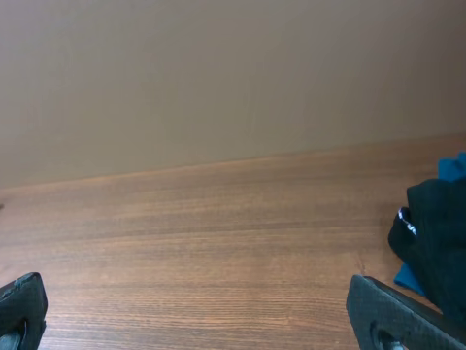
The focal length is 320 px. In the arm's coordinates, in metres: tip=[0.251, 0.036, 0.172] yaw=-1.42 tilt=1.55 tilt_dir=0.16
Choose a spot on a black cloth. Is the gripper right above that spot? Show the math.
Black cloth: at (460, 252)
Where the gripper would land: below the picture
Error right in the picture ≈ 0.203 m
Error up in the picture ≈ 0.154 m
Picture right, in the arm's axes = (cos(yaw), sin(yaw)) = (cos(-1.42), sin(-1.42)) = (0.150, -0.989)
Picture up, in the arm's axes = (-sin(yaw), cos(yaw)) = (0.989, 0.150)
Move = error right * picture right + error up * picture up = 0.203 * (0.150, -0.989) + 0.154 * (0.989, 0.150) = (0.183, -0.178) m
Goal = tip + move = (0.251, 0.036) + (0.183, -0.178) = (0.434, -0.142) m
Distance to move = sqrt(0.183^2 + (-0.178)^2) = 0.255 m
Lined up (within 0.02 m)? 0.255 >= 0.02, so no
